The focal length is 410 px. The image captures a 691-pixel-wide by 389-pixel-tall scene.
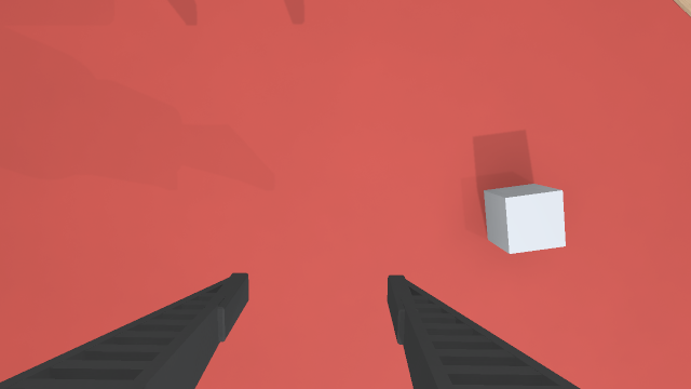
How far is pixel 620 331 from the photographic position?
297 millimetres

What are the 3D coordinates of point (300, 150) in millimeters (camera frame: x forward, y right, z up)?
(272, -30, 29)

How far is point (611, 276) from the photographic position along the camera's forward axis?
0.954 ft

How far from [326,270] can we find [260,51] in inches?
6.03

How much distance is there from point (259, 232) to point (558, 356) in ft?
0.773

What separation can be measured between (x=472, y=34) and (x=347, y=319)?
8.33 inches

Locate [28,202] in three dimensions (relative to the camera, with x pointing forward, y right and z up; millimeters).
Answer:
(271, -212, -5)

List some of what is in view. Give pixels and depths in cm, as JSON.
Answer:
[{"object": "block", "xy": [525, 217], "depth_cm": 24.7}]

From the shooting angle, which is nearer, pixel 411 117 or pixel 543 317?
pixel 411 117

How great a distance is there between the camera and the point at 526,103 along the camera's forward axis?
0.892 feet

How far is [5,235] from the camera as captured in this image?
27.4 centimetres

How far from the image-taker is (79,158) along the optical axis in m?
0.268

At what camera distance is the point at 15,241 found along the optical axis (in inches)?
10.81

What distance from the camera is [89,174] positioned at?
0.885ft

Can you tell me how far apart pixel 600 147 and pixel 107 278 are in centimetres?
35.1

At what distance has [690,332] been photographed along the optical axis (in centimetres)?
29.9

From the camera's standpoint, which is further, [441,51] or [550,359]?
[550,359]
